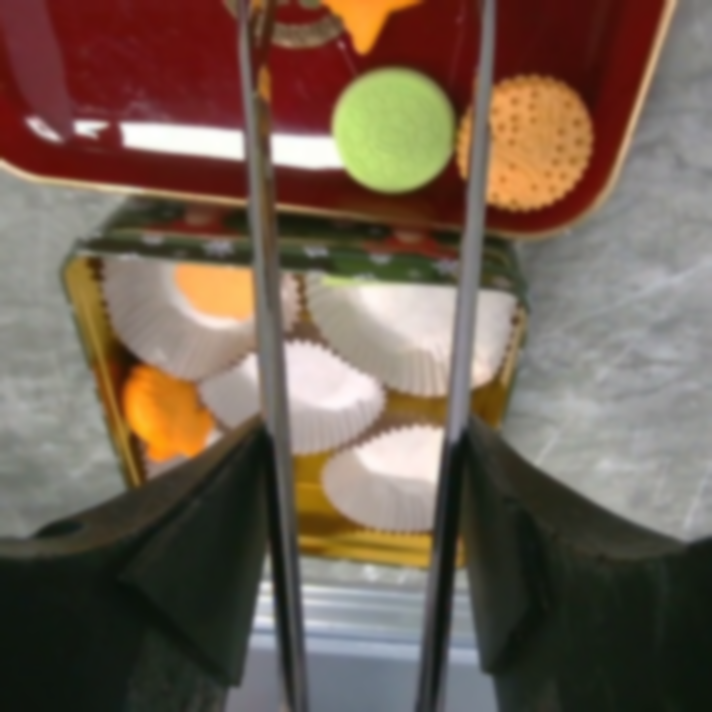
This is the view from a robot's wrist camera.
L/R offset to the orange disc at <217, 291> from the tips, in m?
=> 0.066 left
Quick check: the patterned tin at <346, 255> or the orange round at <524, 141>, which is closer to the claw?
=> patterned tin
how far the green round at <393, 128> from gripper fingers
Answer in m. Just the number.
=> 0.117
